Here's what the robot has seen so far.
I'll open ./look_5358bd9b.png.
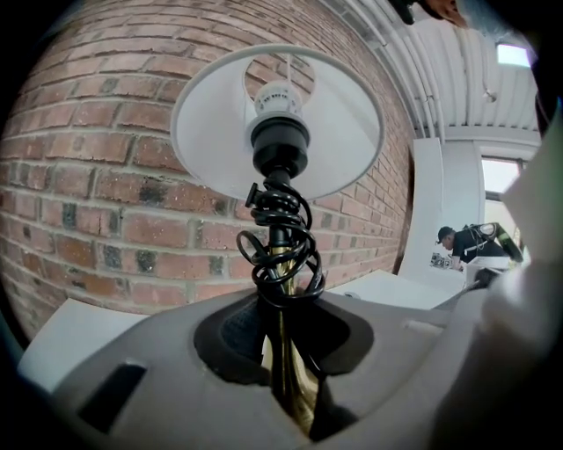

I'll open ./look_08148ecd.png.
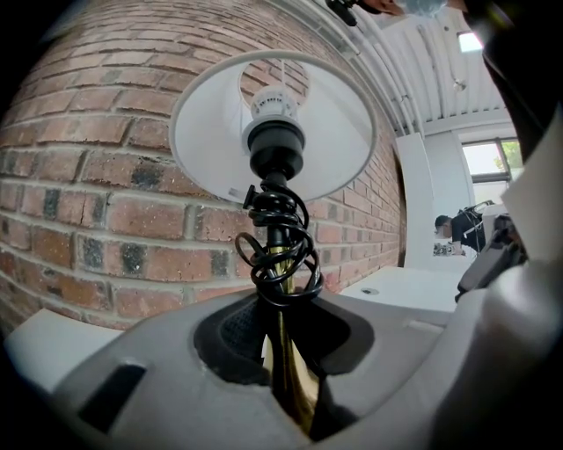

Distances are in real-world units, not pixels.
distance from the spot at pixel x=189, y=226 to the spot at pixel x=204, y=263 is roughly 2.2 inches
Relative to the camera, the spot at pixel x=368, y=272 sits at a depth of 19.5 inches.
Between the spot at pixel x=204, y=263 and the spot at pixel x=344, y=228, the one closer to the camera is the spot at pixel x=204, y=263.
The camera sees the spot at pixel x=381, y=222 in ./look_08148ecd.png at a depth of 23.7 inches.
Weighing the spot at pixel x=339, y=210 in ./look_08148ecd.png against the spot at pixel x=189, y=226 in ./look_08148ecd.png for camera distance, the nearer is the spot at pixel x=189, y=226 in ./look_08148ecd.png.
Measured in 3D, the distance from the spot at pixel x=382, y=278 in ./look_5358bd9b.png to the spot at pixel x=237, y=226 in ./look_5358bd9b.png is 28.9 inches.
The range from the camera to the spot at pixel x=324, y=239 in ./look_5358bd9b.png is 14.2 inches.
